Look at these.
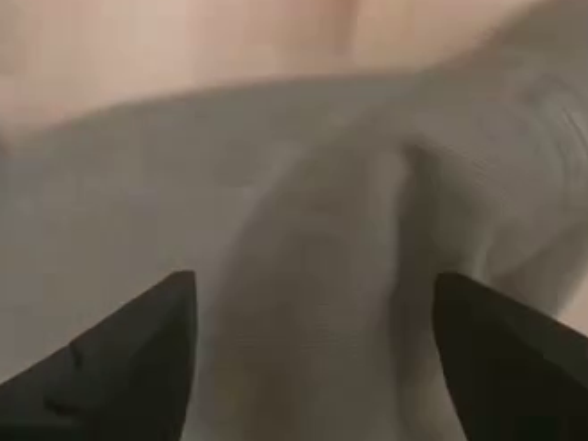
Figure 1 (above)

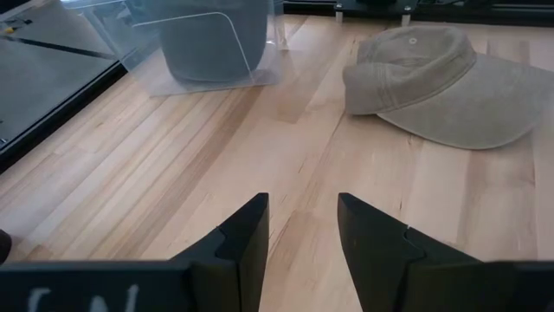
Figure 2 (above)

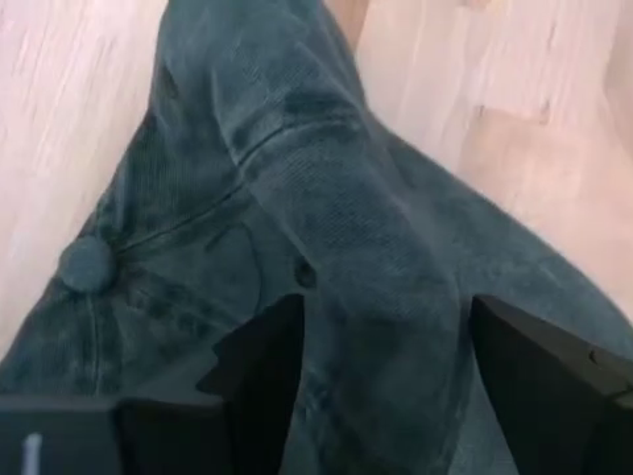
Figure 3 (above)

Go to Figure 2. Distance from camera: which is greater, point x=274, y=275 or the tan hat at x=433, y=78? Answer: the tan hat at x=433, y=78
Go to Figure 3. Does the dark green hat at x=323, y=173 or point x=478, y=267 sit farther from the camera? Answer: point x=478, y=267
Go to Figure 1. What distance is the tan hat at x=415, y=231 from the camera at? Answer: approx. 0.136 metres
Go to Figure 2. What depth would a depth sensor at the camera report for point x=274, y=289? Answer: approx. 0.220 metres
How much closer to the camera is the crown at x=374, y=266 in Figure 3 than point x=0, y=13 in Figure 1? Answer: 0.053 metres
